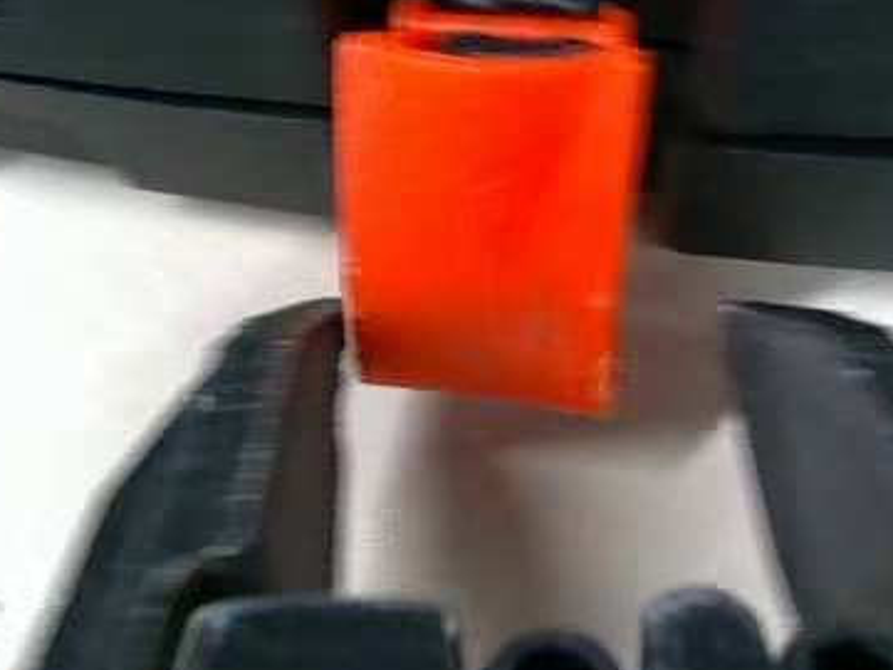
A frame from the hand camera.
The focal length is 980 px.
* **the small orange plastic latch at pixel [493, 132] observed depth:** 0.091 meters
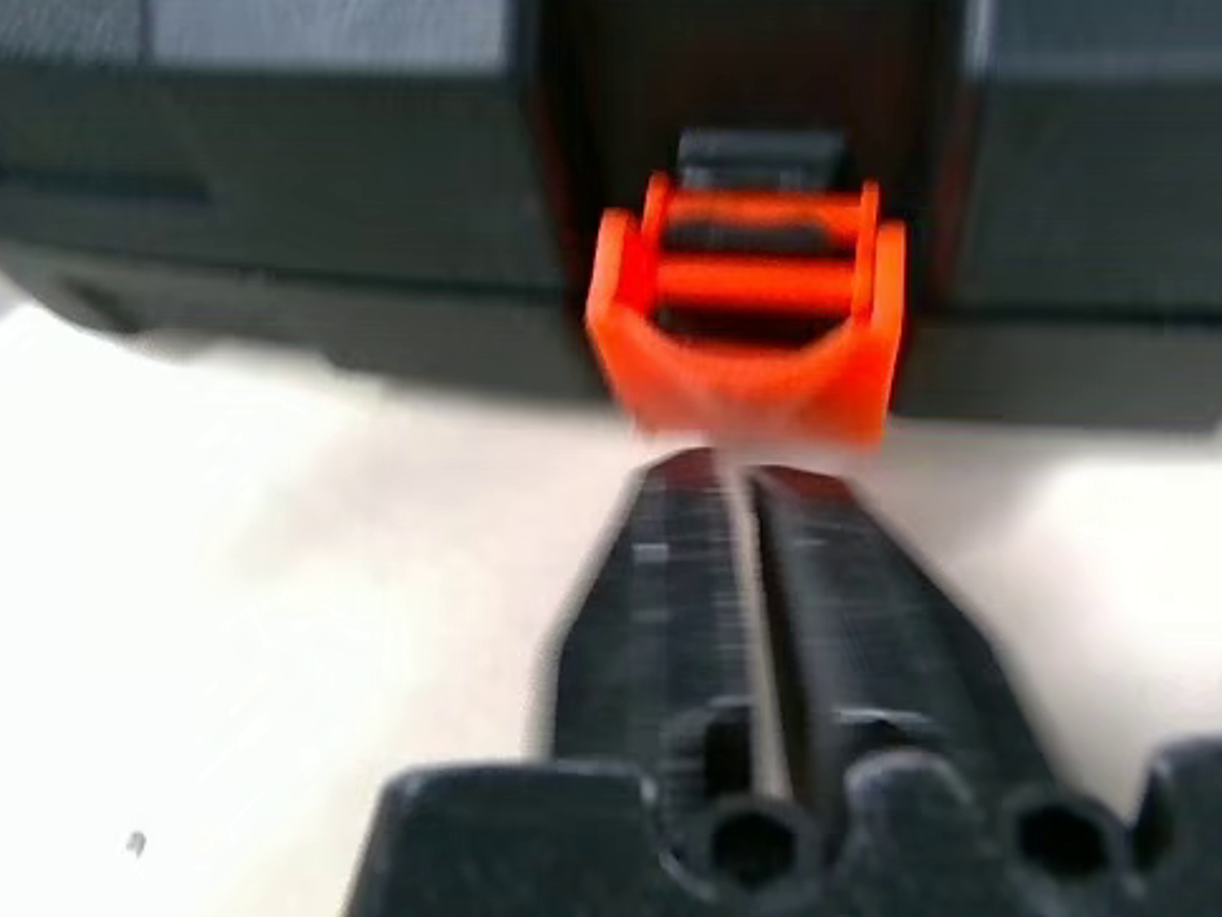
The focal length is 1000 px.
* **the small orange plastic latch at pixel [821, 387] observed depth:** 0.100 meters
